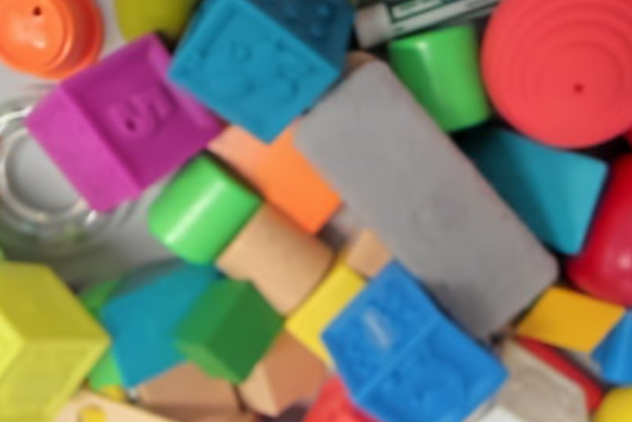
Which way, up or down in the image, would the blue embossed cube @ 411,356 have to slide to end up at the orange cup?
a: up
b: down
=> a
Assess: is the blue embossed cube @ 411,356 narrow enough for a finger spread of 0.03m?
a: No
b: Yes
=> a
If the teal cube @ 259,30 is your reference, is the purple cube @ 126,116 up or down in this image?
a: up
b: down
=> b
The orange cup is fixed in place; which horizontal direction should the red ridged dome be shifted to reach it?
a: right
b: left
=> b
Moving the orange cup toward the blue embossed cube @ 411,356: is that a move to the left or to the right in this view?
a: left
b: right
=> b
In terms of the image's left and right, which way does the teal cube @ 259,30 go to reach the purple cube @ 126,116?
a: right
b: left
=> b
